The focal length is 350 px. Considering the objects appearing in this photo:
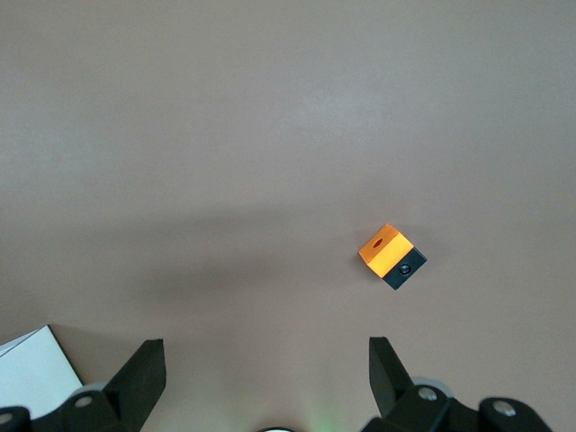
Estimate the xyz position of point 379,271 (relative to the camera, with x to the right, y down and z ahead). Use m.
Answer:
(0.139, 0.084, 0.543)

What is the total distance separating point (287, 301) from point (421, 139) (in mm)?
365

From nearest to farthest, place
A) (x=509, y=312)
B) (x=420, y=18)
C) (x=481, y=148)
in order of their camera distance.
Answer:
(x=420, y=18), (x=481, y=148), (x=509, y=312)

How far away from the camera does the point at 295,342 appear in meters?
0.650

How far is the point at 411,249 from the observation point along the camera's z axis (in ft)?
1.759

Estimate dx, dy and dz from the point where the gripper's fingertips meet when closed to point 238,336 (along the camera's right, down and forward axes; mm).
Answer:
(-86, 162, 484)

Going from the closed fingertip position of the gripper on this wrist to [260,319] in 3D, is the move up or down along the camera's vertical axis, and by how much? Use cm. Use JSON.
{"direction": "down", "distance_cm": 12.9}

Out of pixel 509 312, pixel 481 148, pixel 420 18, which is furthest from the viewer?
pixel 509 312

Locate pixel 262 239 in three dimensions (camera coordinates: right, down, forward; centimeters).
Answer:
(-4.9, 3.9, 61.3)

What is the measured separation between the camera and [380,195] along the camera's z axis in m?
0.596

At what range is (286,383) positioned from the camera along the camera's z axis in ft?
2.188

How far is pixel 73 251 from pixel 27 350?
0.574 ft

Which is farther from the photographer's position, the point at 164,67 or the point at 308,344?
the point at 308,344

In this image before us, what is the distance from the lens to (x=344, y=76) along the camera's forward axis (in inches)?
22.07

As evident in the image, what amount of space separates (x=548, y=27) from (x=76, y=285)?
35.66 inches

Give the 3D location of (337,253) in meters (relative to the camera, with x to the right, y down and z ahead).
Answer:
(0.084, 0.064, 0.616)

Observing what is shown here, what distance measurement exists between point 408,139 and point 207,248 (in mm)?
391

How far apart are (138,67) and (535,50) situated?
25.08 inches

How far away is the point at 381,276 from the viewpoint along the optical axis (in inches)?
21.43

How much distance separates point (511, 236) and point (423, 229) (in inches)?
6.20

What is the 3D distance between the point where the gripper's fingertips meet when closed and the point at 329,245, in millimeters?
457

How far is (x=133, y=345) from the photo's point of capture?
2.135 ft

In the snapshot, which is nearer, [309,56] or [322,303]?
[309,56]

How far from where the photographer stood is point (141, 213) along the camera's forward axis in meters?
0.605

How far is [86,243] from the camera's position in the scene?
0.615 m

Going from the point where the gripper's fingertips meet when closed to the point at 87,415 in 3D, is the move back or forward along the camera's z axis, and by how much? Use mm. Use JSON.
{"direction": "back", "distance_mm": 66}
